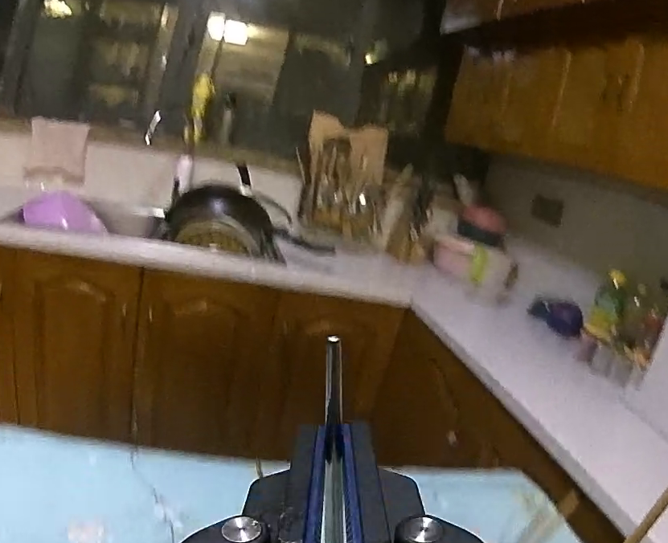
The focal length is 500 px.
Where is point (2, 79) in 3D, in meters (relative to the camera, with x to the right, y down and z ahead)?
(-1.264, -0.771, 1.499)

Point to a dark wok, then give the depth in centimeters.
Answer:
(223,220), 127.9 centimeters

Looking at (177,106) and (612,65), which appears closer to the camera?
(612,65)

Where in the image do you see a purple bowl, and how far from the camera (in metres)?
(58,212), 1.233 metres

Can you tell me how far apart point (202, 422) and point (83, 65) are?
4.457 feet

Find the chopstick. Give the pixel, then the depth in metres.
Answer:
(665,497), 0.181 metres

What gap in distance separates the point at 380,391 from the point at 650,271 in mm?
853

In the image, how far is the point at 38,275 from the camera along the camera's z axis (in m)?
1.096

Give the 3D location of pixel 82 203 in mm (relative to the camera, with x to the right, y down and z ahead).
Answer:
(-782, -224, 1402)

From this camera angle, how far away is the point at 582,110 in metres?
1.135

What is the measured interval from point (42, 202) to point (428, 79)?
1.511m

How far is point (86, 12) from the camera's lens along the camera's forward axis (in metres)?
1.527

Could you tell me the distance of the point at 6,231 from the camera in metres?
1.055

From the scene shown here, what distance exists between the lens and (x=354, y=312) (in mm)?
1326

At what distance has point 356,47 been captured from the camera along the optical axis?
1.809 metres

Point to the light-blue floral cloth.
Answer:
(46,505)

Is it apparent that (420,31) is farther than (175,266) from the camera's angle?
Yes

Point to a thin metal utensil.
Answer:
[334, 385]

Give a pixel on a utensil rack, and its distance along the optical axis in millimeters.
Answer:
(347,176), 1582 millimeters

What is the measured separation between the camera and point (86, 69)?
5.202 feet

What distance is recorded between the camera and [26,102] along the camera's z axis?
1.553 m

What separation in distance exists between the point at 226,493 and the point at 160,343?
79.0cm

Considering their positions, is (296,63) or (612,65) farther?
(296,63)
